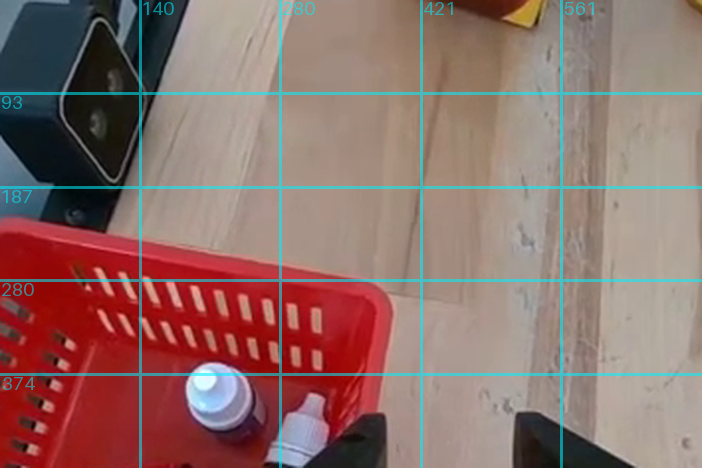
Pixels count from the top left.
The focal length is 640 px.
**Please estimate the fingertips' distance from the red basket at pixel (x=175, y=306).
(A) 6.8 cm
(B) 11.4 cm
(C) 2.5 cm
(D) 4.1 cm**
(B) 11.4 cm

